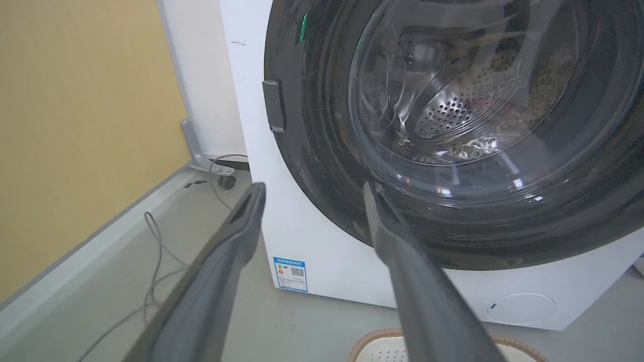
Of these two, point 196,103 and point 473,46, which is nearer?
point 473,46

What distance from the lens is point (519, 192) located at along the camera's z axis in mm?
319

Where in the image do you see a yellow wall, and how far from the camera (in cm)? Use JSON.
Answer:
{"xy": [75, 125], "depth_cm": 60.9}

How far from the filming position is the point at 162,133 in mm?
866

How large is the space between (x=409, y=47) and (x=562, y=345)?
65.5 centimetres

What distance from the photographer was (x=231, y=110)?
946 millimetres

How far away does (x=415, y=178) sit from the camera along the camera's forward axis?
369 millimetres

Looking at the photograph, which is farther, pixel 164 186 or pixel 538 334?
pixel 164 186

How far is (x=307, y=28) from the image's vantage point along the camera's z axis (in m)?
0.249

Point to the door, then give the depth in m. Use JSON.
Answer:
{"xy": [322, 150], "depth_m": 0.325}

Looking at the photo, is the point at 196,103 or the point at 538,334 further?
the point at 196,103

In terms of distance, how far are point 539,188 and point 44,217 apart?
99.6 cm

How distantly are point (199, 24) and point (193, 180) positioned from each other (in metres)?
0.603

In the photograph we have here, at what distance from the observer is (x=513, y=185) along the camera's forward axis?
1.087 ft

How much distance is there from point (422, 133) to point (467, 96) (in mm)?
73

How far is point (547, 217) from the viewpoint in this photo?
300 mm

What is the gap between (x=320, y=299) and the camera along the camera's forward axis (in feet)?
1.875

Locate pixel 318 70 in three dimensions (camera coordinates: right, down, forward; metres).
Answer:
(-0.001, -0.122, 0.281)

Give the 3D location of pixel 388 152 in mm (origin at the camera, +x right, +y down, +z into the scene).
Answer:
(104, -36, 364)
